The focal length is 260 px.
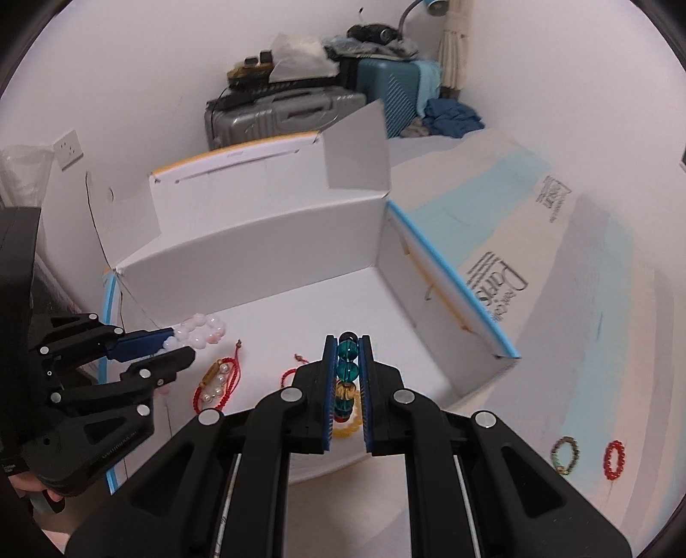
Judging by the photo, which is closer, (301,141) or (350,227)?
(350,227)

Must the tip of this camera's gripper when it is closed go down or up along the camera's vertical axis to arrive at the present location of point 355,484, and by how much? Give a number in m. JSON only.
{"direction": "down", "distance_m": 0.167}

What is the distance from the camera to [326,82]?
66.4 centimetres

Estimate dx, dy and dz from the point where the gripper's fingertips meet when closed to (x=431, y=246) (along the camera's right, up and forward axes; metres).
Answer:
(0.080, 0.070, 0.124)

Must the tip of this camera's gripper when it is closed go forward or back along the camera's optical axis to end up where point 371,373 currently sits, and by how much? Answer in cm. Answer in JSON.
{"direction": "back", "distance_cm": 4.0}

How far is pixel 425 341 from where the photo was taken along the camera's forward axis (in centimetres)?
31.1

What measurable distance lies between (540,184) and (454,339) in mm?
743

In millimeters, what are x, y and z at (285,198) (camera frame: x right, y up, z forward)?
(-122, 155, 475)

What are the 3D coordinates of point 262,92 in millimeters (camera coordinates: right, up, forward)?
(-235, 500, 550)

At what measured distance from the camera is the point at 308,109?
1.957 ft

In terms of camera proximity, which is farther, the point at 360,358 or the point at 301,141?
the point at 301,141

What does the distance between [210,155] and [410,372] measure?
0.475 metres

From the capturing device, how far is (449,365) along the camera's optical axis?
0.270 meters

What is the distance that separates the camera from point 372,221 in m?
0.325

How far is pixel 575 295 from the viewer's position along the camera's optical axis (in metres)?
0.405

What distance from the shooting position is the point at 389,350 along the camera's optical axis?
30.6 cm

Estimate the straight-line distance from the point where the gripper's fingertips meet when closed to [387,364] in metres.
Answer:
0.182

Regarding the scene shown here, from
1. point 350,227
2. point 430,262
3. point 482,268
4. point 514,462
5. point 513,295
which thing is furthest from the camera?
point 482,268

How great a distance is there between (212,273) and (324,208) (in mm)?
149

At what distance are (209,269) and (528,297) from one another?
491mm

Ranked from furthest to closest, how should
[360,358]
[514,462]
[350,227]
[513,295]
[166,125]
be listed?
[166,125] → [513,295] → [350,227] → [360,358] → [514,462]

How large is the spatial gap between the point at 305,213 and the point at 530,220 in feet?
1.908

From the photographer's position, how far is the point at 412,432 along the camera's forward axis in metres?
0.061

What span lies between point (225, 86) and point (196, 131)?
170 mm

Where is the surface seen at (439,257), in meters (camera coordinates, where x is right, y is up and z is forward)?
(0.086, 0.021, 0.244)

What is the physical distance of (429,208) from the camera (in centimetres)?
51.7

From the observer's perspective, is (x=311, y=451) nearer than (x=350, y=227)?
Yes
